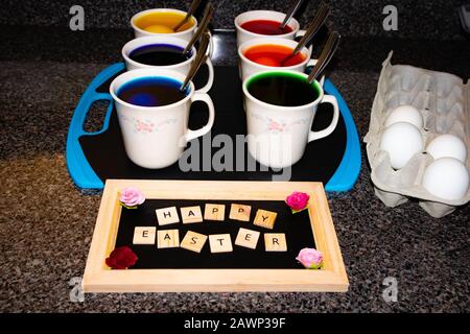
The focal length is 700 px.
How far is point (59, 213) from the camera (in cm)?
69.5
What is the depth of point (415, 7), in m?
0.998
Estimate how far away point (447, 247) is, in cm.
69.0
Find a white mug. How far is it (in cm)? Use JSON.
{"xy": [158, 122], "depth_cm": 69.6}
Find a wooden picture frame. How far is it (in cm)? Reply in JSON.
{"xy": [214, 276], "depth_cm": 63.3}
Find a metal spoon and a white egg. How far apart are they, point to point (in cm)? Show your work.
Metal spoon: pixel (197, 60), depth ~ 74.7 cm
White egg: pixel (401, 143), depth ~ 72.4 cm
Gap in the image plane ~ 23.1 cm
Depth gap = 74.7 - 72.4 = 2.3 cm
Total distance = sqrt(gap in the image plane**2 + depth gap**2) = sqrt(23.1**2 + 2.3**2) = 23.2 cm
